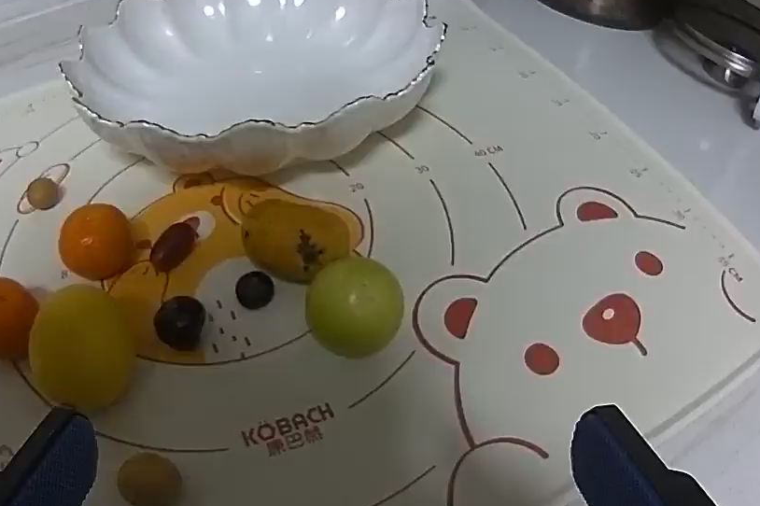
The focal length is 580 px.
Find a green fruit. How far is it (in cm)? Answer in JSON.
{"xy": [353, 301], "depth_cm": 26.8}
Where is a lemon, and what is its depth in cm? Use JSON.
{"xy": [78, 339], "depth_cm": 24.4}
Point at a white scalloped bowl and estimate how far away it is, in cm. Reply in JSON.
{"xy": [255, 73], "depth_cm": 48.0}
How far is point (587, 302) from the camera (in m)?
0.313
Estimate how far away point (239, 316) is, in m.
0.310
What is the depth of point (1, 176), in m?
0.401
